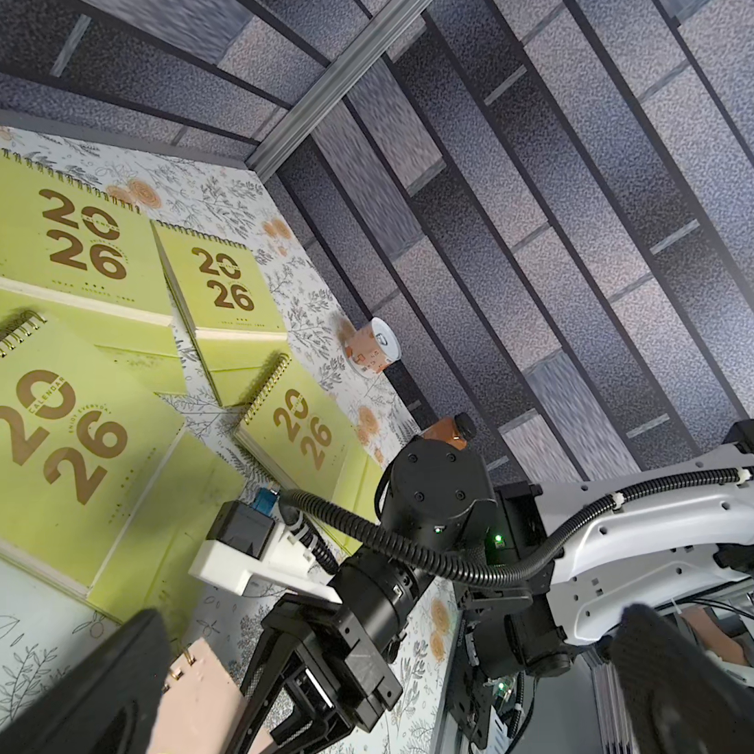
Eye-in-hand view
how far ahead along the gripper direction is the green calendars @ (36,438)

0.197 m

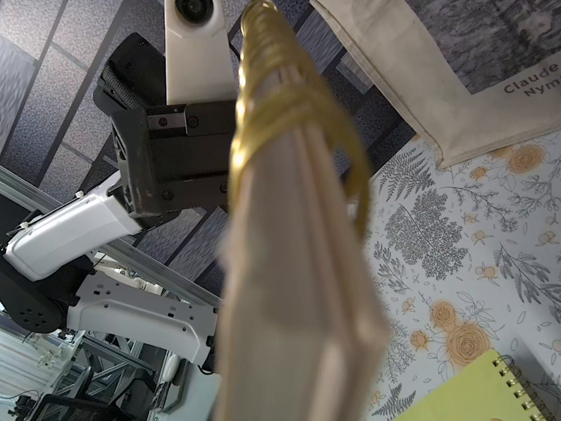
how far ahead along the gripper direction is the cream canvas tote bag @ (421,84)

0.390 m

